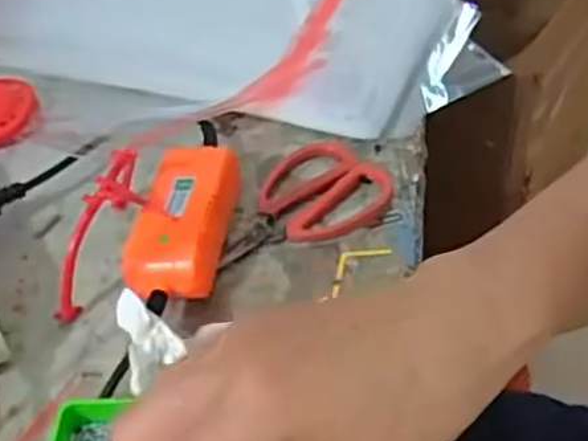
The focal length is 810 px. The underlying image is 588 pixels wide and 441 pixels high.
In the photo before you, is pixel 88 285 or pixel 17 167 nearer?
pixel 88 285

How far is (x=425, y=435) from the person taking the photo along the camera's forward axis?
0.810 feet

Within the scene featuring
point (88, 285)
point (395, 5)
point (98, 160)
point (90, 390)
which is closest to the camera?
point (90, 390)

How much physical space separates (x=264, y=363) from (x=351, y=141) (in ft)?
1.28

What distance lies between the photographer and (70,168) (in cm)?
60.7

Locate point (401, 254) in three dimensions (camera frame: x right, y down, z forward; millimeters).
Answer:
(73, 23, 543)

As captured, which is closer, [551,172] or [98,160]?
[98,160]

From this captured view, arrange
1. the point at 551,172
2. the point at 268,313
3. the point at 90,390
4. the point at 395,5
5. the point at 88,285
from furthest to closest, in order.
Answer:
1. the point at 551,172
2. the point at 395,5
3. the point at 88,285
4. the point at 90,390
5. the point at 268,313

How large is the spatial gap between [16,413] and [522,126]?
0.72 meters

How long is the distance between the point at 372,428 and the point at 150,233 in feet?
0.99

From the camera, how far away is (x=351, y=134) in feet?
2.06

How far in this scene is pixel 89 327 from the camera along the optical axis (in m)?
0.52

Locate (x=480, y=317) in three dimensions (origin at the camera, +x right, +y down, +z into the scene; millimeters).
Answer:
(61, 32, 263)

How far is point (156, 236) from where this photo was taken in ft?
1.69

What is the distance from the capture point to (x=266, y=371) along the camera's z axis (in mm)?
247

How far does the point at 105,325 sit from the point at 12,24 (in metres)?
0.46

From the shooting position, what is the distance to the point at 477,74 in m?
0.73

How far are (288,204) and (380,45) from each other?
0.21 m

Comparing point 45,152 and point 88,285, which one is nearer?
point 88,285

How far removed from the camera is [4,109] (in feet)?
2.25

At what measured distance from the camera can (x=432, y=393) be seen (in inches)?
9.65

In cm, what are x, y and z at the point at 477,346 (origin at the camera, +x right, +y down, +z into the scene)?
(5.9, 4.1, 25.7)

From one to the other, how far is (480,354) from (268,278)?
28.7cm
